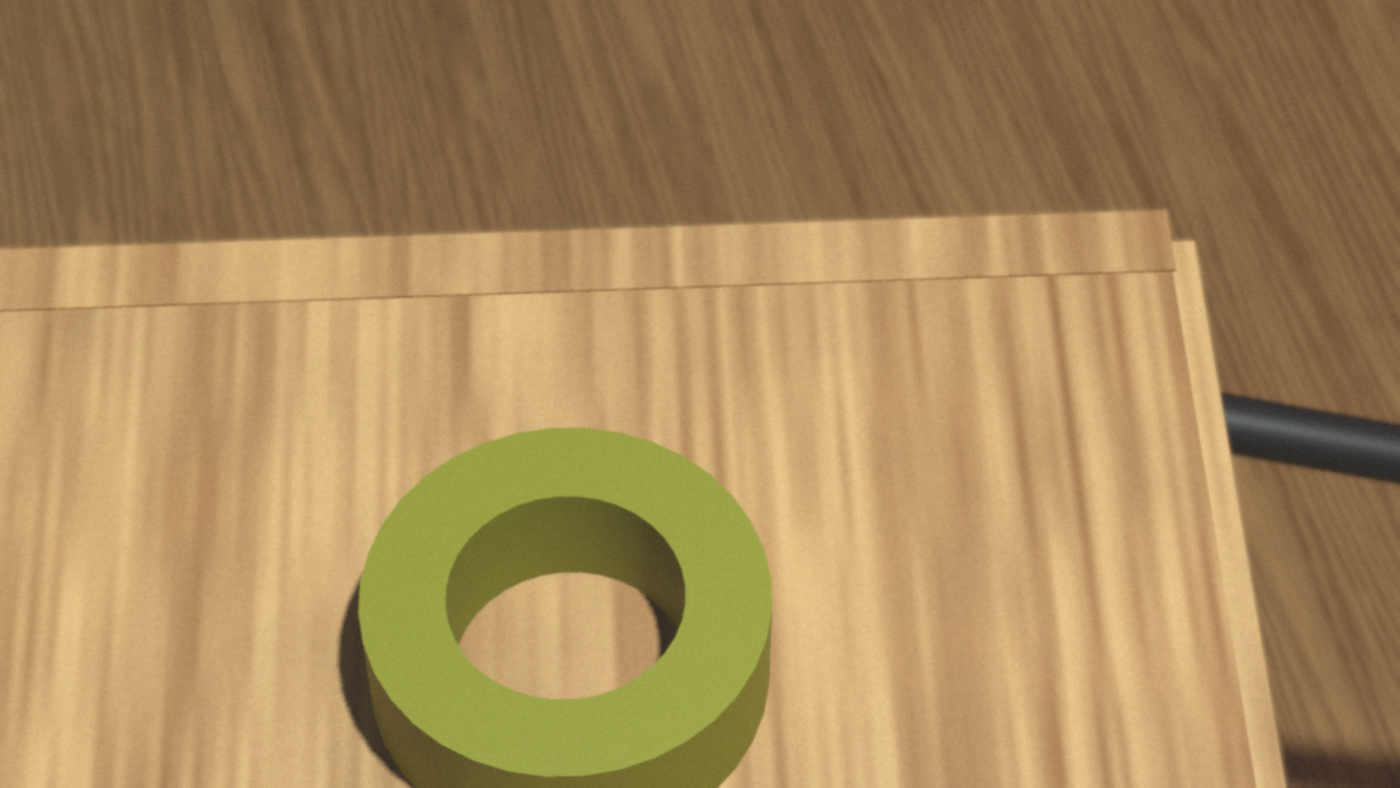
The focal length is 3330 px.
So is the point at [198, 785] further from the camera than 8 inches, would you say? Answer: Yes
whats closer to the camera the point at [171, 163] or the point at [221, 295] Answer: The point at [221, 295] is closest.
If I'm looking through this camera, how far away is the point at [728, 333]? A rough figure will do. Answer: Its depth is about 19 inches.
